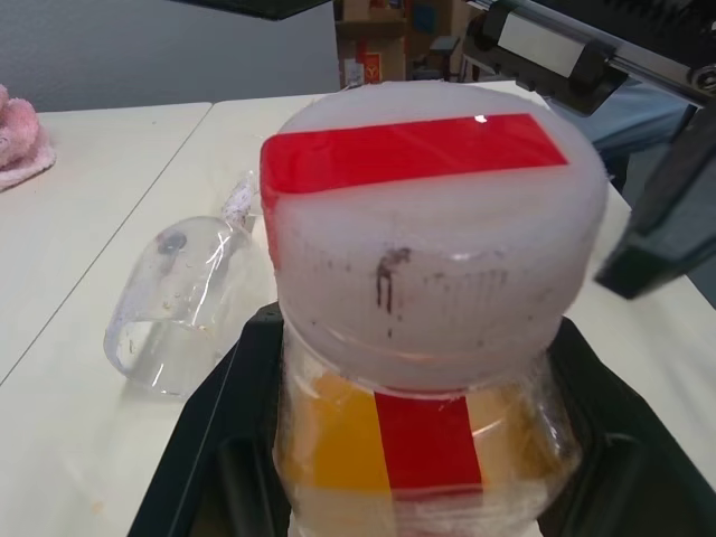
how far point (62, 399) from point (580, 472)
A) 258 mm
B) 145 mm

A) 258 mm

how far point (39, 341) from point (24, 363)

16 mm

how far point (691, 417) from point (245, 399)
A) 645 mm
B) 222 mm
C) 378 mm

B) 222 mm

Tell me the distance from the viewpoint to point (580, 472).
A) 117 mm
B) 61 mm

B) 61 mm

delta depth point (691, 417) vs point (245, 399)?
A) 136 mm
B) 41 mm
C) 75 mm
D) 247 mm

A) 136 mm

